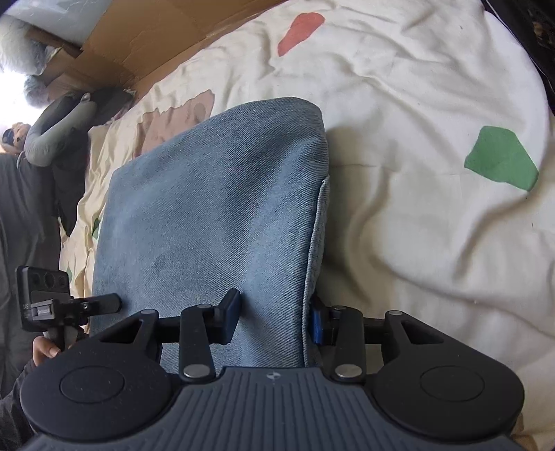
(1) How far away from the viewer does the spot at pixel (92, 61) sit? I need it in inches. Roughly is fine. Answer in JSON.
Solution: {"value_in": 17}
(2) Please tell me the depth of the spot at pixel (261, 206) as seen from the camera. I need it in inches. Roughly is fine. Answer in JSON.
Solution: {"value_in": 6}
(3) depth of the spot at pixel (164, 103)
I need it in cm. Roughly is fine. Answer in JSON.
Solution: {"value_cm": 36}
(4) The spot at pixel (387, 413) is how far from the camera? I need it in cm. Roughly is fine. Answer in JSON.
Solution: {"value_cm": 4}
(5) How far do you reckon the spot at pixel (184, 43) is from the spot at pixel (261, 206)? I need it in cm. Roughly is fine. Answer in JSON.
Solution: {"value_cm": 53}
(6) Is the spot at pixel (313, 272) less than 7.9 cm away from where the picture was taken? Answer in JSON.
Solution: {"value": false}
